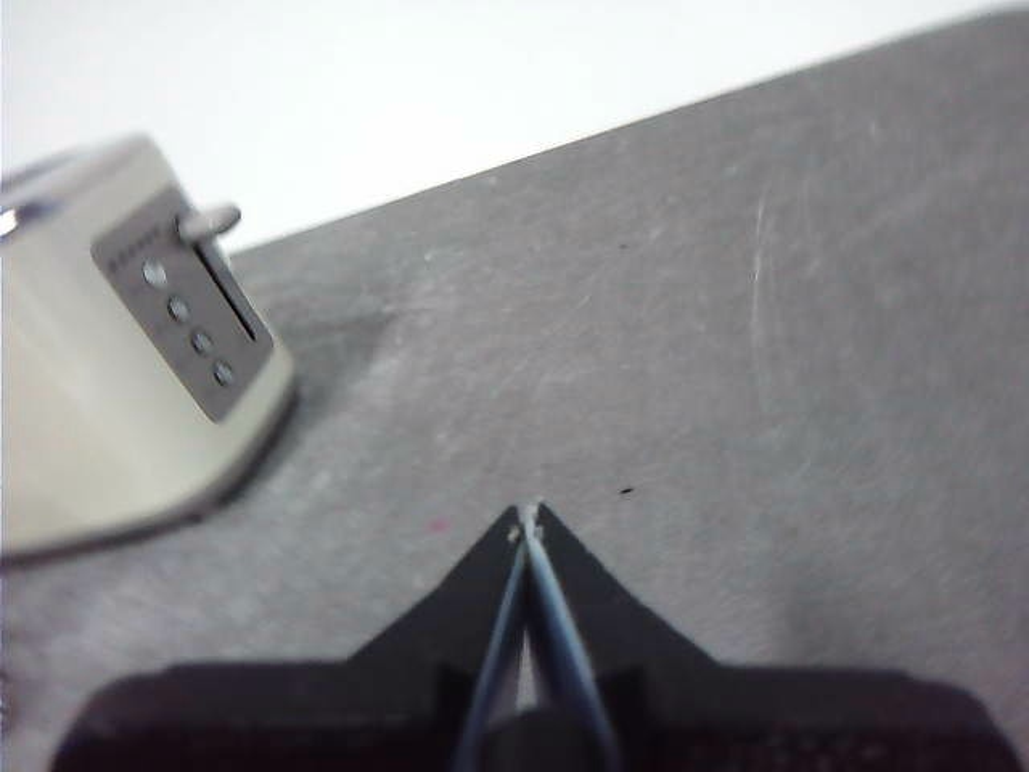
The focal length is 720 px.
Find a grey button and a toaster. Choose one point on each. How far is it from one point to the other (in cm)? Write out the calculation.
Grey button: pixel (222, 373), depth ≈ 40.1 cm
Toaster: pixel (148, 377), depth ≈ 36.0 cm
Gap in the image plane ≈ 1.9 cm
Depth gap = 40.1 - 36.0 = 4.1 cm
Distance = √(gap in the image plane² + depth gap²) = √(1.9² + 4.1²) = 4.5 cm
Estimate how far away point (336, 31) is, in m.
0.689
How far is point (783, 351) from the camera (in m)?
0.343
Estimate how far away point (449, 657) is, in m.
0.079
